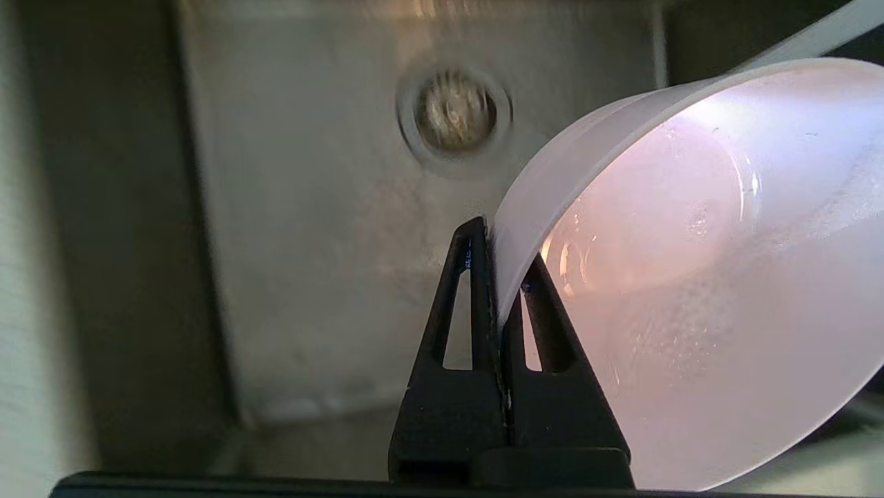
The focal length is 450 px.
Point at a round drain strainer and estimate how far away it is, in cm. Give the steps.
Position in the image: (454, 113)
Endpoints: (454, 55), (454, 176)
Size in pixels = 176 − 55 = 121 px
True size ≈ 11.5 cm
Depth = focal length × true size / size in pixels = 450 × 11.5 / 121 = 42.8 cm
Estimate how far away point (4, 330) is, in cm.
18.9
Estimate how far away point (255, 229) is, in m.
0.404
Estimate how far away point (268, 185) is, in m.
0.403
